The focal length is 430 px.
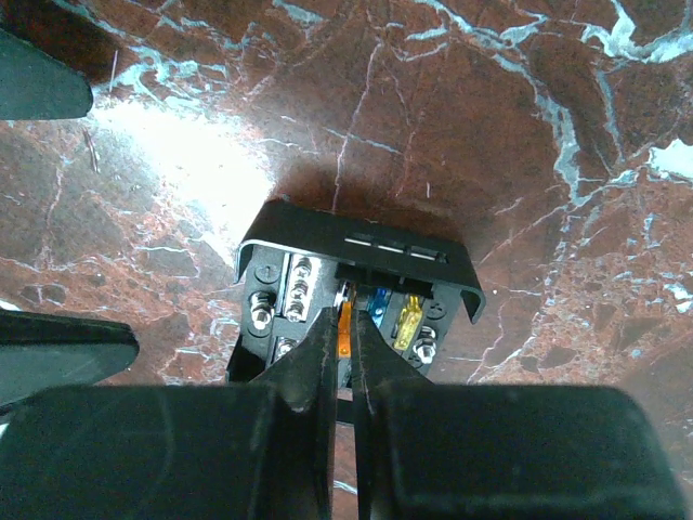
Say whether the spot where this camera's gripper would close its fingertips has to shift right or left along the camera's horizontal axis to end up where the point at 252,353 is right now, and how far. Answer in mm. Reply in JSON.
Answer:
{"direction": "left", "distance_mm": 33}

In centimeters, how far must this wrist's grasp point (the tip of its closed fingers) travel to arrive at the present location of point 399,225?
4.7

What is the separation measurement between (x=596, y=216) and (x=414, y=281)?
2.97 inches

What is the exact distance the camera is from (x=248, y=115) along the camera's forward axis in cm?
15.0

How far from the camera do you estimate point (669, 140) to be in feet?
0.48

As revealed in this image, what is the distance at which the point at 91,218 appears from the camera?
177 mm

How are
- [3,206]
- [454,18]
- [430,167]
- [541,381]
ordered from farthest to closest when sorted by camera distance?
[541,381] → [3,206] → [430,167] → [454,18]

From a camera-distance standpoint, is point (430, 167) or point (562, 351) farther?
point (562, 351)

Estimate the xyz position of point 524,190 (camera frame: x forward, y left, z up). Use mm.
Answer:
(158, -66, 27)

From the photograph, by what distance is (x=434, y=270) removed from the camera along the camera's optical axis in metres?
0.15

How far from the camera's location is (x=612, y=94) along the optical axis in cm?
13.9

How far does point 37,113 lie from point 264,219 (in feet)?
0.26

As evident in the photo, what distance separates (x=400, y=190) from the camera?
0.16 m

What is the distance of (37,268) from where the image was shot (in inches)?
7.60

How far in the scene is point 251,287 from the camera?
16.5 centimetres

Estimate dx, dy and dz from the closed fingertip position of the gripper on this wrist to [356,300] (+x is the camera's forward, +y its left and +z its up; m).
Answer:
(0.010, -0.008, 0.004)

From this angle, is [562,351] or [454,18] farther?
[562,351]

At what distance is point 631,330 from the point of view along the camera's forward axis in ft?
0.63

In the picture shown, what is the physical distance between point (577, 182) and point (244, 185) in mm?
125

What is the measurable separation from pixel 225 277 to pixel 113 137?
0.07 meters

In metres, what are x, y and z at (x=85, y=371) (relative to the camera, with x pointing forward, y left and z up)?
(0.085, 0.053, -0.022)

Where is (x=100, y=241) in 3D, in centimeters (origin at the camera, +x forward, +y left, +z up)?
(18.3, 10.8, 1.0)

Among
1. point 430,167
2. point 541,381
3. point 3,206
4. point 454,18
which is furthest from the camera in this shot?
point 541,381

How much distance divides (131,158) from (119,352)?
101 mm

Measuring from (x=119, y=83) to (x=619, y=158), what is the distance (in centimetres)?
17.9

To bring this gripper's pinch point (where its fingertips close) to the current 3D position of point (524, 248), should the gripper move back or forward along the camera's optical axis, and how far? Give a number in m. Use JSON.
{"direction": "forward", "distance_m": 0.023}

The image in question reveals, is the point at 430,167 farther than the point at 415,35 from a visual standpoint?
Yes
